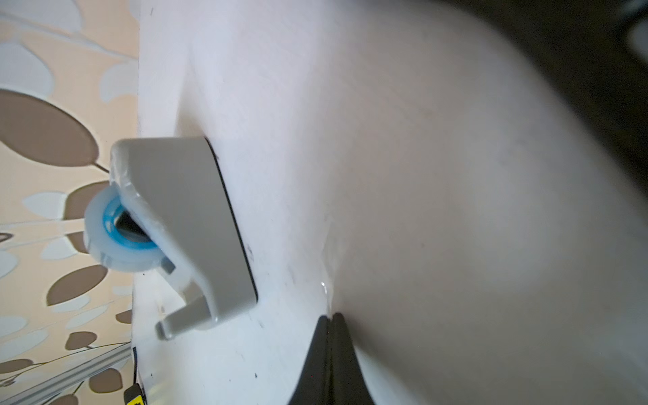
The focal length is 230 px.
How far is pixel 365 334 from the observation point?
0.300 ft

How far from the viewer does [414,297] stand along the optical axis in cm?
7.7

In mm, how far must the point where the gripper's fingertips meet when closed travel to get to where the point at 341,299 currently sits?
11

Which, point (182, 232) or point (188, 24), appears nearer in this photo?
point (182, 232)

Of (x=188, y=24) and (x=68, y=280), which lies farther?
(x=68, y=280)

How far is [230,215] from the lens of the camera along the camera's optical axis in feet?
0.485

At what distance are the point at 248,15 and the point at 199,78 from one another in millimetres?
71

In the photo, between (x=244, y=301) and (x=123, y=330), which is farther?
(x=123, y=330)

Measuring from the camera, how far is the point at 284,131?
10.2 cm

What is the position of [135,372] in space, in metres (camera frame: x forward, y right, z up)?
(0.616, -0.527, -0.440)

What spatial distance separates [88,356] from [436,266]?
39.99 inches

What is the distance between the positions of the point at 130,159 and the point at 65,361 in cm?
87.1

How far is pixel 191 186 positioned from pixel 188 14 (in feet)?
0.372

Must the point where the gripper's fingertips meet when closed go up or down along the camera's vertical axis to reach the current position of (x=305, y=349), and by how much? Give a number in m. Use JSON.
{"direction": "down", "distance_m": 0.024}

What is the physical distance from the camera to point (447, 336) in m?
0.071

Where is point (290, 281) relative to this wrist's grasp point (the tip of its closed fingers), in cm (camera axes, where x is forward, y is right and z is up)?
(2.6, -2.2, 0.9)

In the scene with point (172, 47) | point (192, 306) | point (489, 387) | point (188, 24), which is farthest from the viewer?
point (172, 47)

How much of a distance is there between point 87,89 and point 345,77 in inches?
14.24

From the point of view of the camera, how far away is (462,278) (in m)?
0.065

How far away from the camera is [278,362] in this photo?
0.139 m

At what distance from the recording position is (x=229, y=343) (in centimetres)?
18.2

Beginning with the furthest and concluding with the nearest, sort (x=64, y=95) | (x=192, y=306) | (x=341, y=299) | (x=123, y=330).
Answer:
(x=123, y=330) → (x=64, y=95) → (x=192, y=306) → (x=341, y=299)

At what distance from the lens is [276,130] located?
0.106 metres

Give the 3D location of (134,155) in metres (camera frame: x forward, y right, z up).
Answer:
(0.129, -0.111, 0.023)

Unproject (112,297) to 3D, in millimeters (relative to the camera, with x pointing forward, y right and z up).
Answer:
(537, -515, -219)

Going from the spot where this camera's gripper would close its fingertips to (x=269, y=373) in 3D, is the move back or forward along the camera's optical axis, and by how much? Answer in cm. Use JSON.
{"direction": "forward", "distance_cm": 5.3}

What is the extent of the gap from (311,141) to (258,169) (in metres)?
0.045
